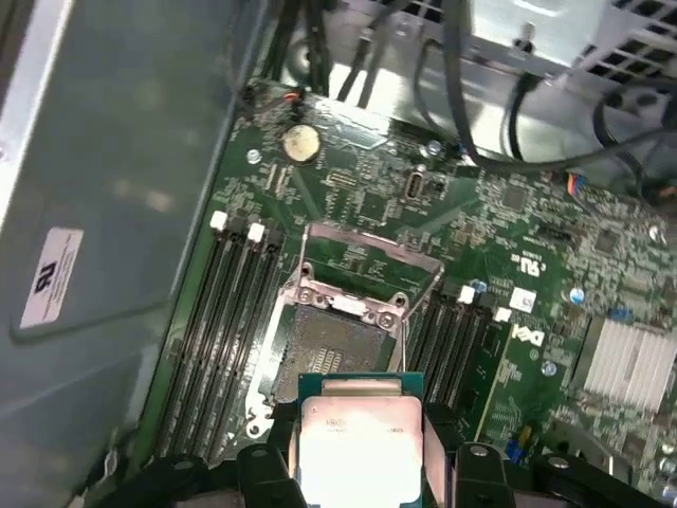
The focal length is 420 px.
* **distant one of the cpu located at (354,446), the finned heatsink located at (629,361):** the finned heatsink
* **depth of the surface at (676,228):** 9.4 in
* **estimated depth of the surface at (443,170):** 9.3 in
